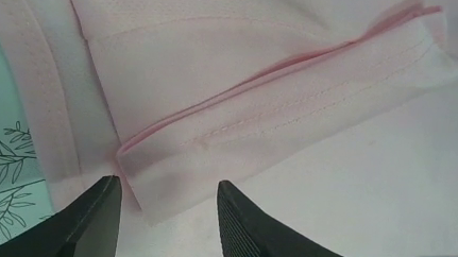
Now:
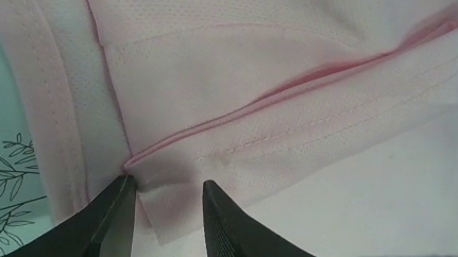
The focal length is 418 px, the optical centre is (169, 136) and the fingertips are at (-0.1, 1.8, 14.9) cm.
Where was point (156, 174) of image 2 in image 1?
[143, 160]
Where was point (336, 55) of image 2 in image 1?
[304, 44]
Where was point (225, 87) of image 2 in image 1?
[203, 76]
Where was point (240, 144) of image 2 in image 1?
[217, 129]
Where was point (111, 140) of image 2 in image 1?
[99, 128]
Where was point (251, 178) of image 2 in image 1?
[231, 160]
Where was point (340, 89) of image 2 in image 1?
[308, 75]
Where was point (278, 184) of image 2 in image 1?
[258, 165]
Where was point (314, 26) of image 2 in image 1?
[279, 17]
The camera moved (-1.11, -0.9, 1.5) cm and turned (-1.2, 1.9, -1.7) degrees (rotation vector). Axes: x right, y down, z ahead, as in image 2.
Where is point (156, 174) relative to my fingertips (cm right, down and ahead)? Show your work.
Same point in image 1: (143, 160)
Lens distortion: small
Without the rotation = (143, 160) rotated by (1.2, -1.9, 1.7) degrees = (129, 150)
Shift in x = 129 − 156 = -27 px
Pixels from centre = 129 − 169 = -40 px
Depth = (focal length × move right − pixels from centre × move ahead) ÷ shift = (418 × (-1.11) − (-40) × 1.5) ÷ (-27) = (-463.98 − (-60)) ÷ (-27) = -403.98 ÷ (-27) = 15.0 cm
Right of the camera = (x − centre x) × depth ÷ focal length = (156 − 169) × 15.0 ÷ 418 = -0.5 cm
Down from the camera = (y − centre y) × depth ÷ focal length = (174 − 136) × 15.0 ÷ 418 = 1.4 cm
From the fingertips = (right, down, depth) − fingertips = (-0.5, 1.4, 15.0) − (-0.1, 1.8, 14.9) = (-0.4, -0.4, 0.1) cm
Between the fingers? yes
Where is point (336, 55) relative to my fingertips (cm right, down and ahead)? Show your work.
Same point in image 1: (304, 44)
Lens distortion: small
Without the rotation = (304, 44) rotated by (1.2, -1.9, 1.7) degrees = (292, 40)
Shift in x = 292 − 336 = -44 px
Pixels from centre = 292 − 169 = 123 px
Depth = (focal length × move right − pixels from centre × move ahead) ÷ shift = (418 × (-1.11) − 123 × 1.5) ÷ (-44) = (-463.98 − 184.5) ÷ (-44) = -648.48 ÷ (-44) = 14.7 cm
Right of the camera = (x − centre x) × depth ÷ focal length = (336 − 169) × 14.7 ÷ 418 = 5.9 cm
Down from the camera = (y − centre y) × depth ÷ focal length = (55 − 136) × 14.7 ÷ 418 = -2.8 cm
From the fingertips = (right, down, depth) − fingertips = (5.9, -2.8, 14.7) − (-0.1, 1.8, 14.9) = (6.0, -4.6, -0.2) cm
Between the fingers? no
